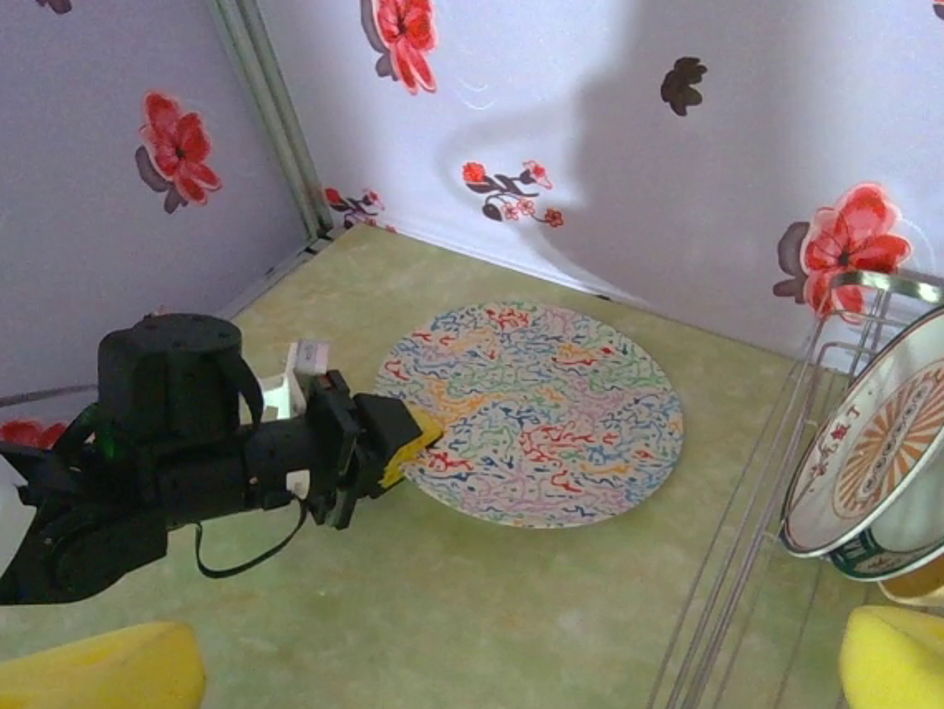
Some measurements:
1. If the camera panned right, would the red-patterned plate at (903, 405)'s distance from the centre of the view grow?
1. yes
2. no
2. no
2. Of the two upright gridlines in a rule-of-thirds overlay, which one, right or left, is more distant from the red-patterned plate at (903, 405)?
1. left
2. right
1. left
